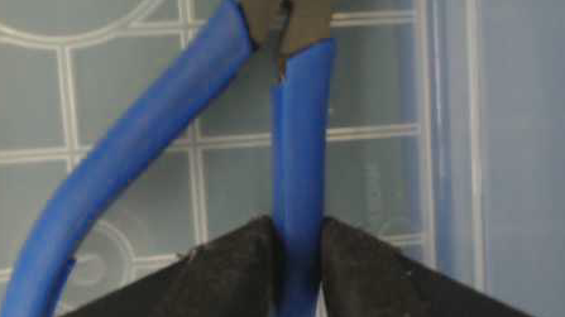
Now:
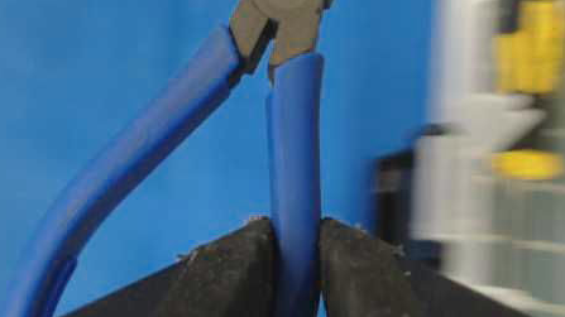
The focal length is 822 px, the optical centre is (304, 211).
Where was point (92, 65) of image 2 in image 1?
out of view
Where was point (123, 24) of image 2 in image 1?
out of view
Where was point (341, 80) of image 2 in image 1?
out of view
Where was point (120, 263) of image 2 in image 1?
out of view
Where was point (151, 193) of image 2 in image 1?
out of view
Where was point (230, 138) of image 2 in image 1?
out of view
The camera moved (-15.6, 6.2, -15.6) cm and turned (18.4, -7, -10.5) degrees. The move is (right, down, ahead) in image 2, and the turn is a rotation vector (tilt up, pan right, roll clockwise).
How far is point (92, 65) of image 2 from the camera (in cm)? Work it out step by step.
Same point in image 1: out of view, so can't triangulate
Depth ≈ 33.9 cm
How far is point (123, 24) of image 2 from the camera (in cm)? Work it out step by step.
Same point in image 1: out of view, so can't triangulate
Depth ≈ 34.3 cm
